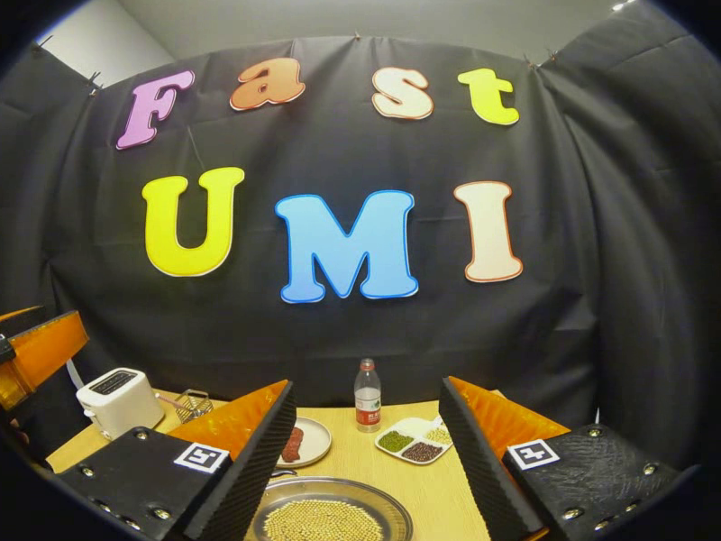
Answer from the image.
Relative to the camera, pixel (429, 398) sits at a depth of 73.5 cm.
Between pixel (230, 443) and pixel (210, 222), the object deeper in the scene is pixel (210, 222).
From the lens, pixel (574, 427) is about 57.7 cm away.
